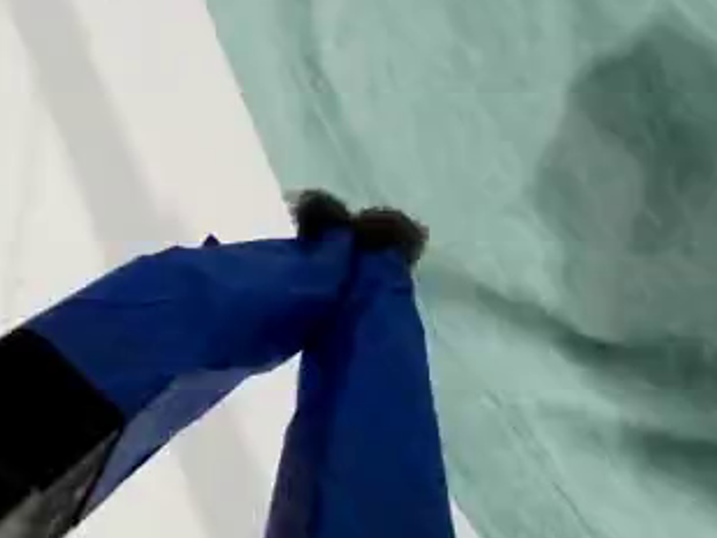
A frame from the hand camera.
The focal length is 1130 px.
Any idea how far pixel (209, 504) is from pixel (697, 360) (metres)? 0.161
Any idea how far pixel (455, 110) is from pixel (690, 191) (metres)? 0.061
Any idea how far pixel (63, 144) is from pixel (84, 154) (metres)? 0.012
